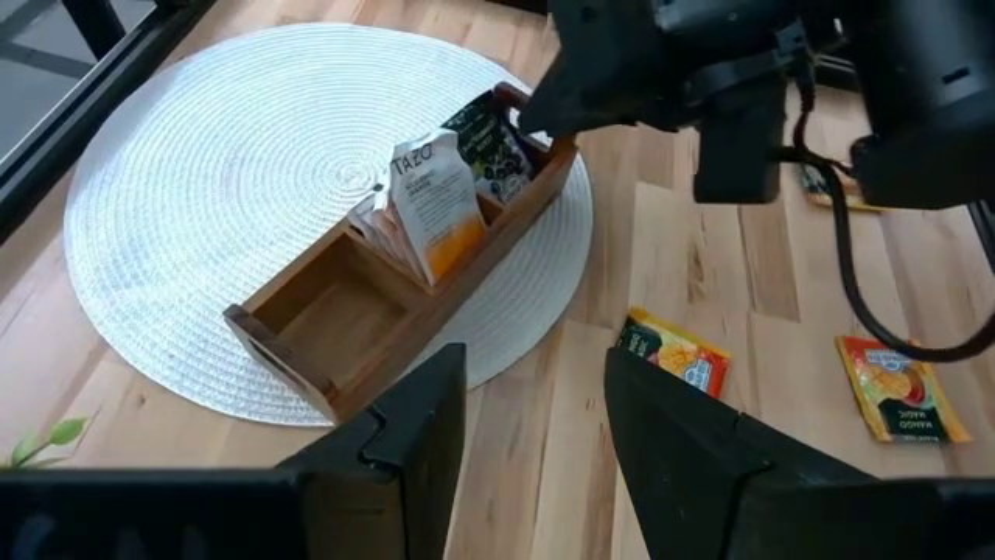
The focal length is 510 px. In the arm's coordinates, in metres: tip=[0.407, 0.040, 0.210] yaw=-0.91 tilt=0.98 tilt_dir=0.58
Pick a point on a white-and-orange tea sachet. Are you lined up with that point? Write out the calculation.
White-and-orange tea sachet: pixel (437, 184)
Spot straight below the gripper: (473, 535)
Gap right in the picture ~ -0.035 m
Gap up in the picture ~ 0.172 m
Picture right, in the arm's axes = (cos(yaw), sin(yaw)) = (cos(-0.91), sin(-0.91)) = (0.614, -0.790)
Picture up, in the arm's axes = (-sin(yaw), cos(yaw)) = (0.790, 0.614)
Move = gap right * picture right + gap up * picture up = -0.035 * (0.614, -0.790) + 0.172 * (0.790, 0.614) = (0.114, 0.133) m
Goal = tip + move = (0.407, 0.040) + (0.114, 0.133) = (0.521, 0.173) m
Distance to move = sqrt(0.114**2 + 0.133**2) = 0.175 m
Lined up (within 0.02 m)? 0.175 >= 0.02, so no
